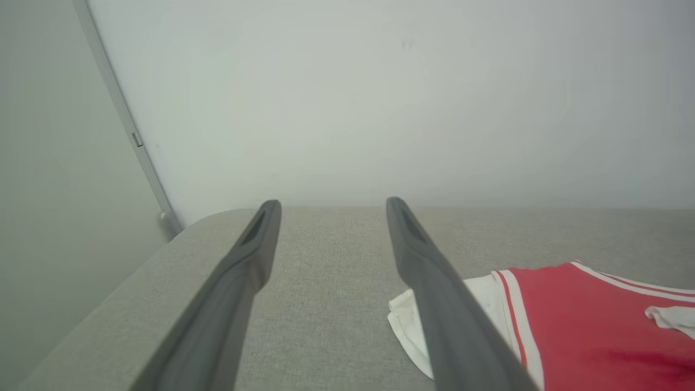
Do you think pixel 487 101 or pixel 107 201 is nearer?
pixel 487 101

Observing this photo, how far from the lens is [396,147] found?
0.584 metres

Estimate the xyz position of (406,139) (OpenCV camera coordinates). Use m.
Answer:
(0.128, -0.102, 0.573)

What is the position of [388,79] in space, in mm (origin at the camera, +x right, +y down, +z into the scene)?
(81, -215, 529)

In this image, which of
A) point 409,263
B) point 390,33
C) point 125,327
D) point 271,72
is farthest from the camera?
point 271,72

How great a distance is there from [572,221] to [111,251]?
90.0 cm

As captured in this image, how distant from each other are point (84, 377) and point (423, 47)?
643 millimetres

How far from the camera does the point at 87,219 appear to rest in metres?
0.545

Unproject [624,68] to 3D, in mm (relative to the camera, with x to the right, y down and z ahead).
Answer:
(508, -217, 458)

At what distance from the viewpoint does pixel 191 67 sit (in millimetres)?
576

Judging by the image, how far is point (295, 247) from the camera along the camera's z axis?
14.50 inches

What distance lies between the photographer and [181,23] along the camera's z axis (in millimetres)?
539

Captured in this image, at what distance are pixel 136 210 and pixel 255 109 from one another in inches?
16.21

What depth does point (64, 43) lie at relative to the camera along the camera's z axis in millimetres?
497

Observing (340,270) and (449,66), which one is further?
(449,66)

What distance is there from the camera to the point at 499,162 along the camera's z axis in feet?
1.849

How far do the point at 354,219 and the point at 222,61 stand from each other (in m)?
0.446

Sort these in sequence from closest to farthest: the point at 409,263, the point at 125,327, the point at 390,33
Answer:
1. the point at 409,263
2. the point at 125,327
3. the point at 390,33

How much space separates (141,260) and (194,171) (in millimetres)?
267

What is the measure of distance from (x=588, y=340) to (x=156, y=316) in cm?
40.7

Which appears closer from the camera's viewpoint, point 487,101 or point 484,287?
point 484,287

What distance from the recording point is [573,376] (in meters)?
0.178

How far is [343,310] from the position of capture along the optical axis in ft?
0.864
